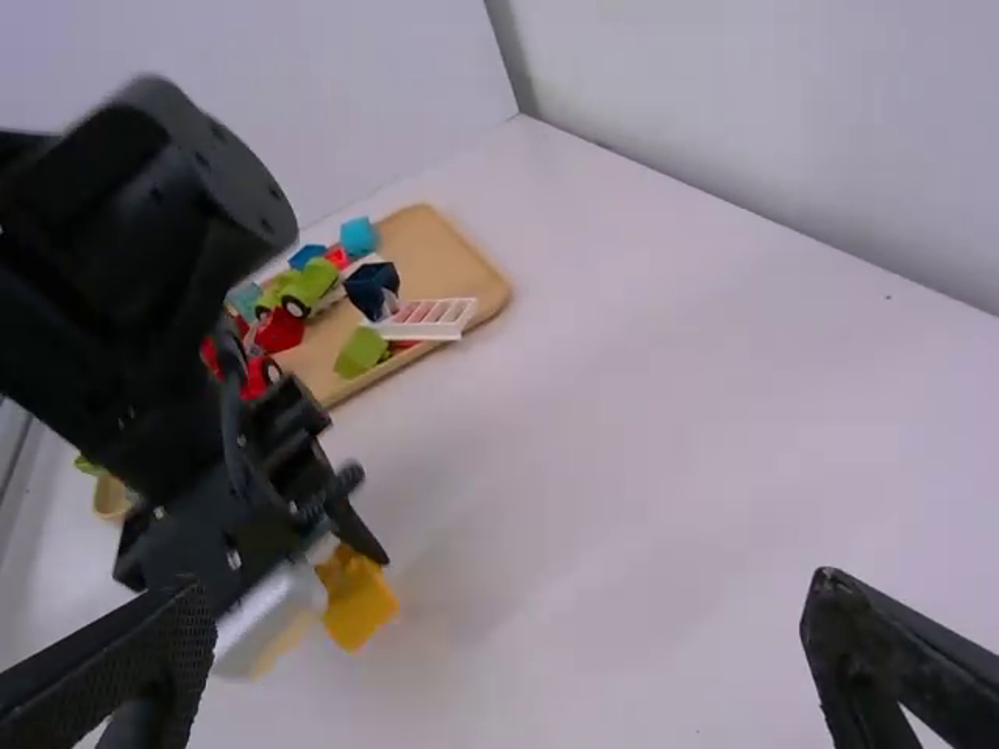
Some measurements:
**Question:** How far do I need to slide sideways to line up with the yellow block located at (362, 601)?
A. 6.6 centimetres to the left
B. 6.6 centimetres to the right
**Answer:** A.

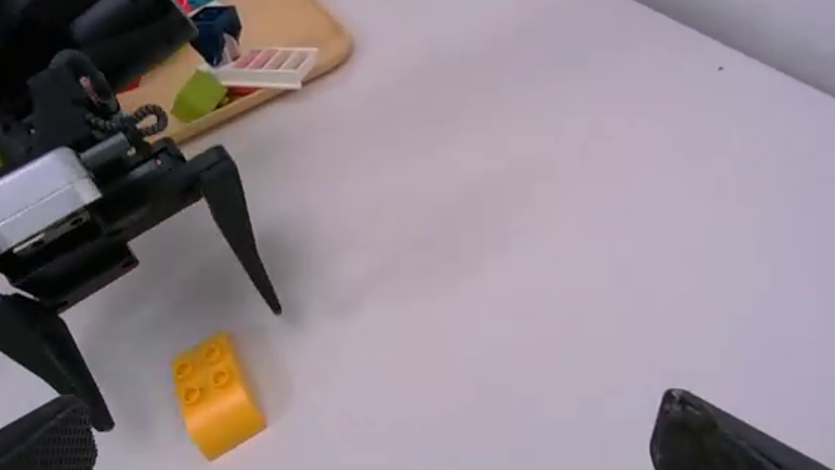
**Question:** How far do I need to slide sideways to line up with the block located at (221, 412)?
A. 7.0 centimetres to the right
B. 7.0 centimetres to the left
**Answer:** B.

